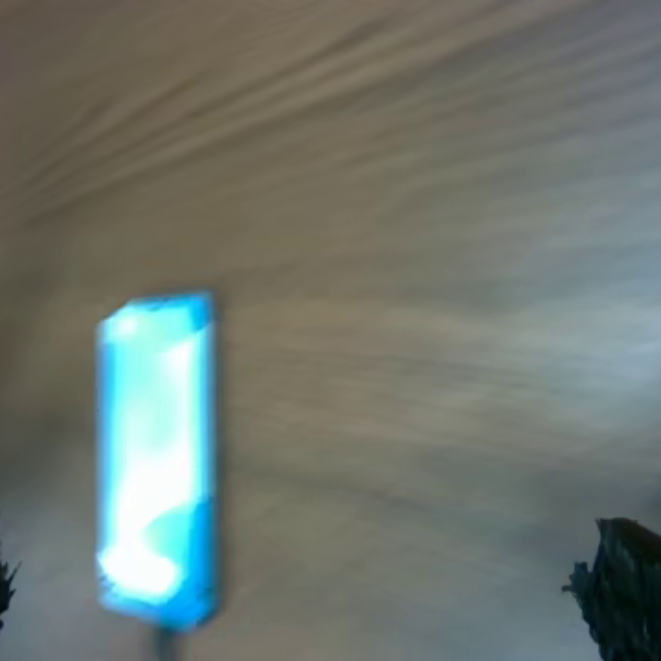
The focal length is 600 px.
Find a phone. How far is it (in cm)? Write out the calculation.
Pixel: (156, 336)
Edges: (156, 298), (156, 623)
Span in the image = 623 - 298 = 325 px
Actual span ≈ 16.5 cm
Distance = focal length · actual span / span in the image = 600 · 16.5 / 325 = 30.5 cm
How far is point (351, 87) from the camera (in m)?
0.26
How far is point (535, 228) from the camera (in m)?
0.21
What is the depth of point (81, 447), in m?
0.35
